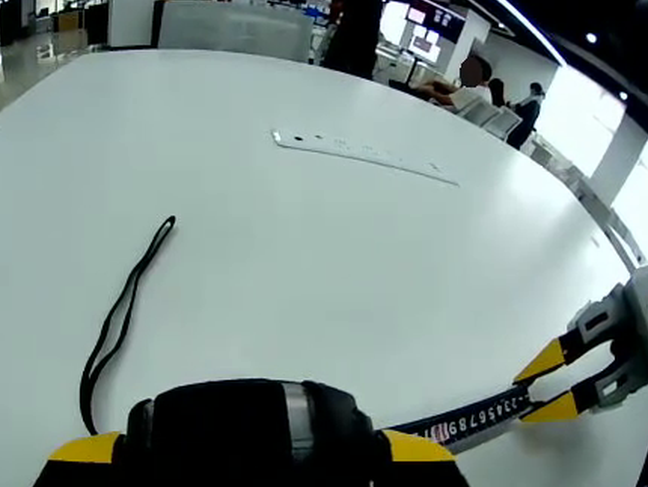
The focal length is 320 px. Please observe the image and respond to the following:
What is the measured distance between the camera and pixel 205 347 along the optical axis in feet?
0.512

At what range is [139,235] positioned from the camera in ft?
0.640

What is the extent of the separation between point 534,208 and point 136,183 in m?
0.765

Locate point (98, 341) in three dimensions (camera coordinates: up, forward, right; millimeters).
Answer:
(-47, 128, -115)

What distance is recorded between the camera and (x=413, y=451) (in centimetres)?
8.4

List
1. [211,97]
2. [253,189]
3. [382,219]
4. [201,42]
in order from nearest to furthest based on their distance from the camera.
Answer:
[253,189], [382,219], [211,97], [201,42]

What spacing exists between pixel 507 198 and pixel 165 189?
60.4 centimetres

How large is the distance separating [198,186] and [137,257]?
94 mm

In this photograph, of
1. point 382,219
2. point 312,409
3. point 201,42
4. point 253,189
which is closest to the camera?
point 312,409

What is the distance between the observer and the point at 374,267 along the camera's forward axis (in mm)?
252

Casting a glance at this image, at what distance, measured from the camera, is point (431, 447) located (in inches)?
3.41

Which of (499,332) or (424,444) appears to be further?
(499,332)

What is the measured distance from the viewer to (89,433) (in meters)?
0.095

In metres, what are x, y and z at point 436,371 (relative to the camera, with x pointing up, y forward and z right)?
(-0.085, 0.199, 0.081)

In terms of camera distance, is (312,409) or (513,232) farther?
(513,232)

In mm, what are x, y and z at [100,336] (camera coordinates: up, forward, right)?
(-45, 129, -115)

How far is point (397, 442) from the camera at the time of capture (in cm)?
8.9

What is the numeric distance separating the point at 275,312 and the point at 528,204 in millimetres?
686

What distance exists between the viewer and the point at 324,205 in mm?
293

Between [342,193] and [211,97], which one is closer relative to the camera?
[342,193]

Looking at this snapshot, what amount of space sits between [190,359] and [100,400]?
54 mm

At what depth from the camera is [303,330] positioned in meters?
0.187

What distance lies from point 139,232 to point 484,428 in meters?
0.270
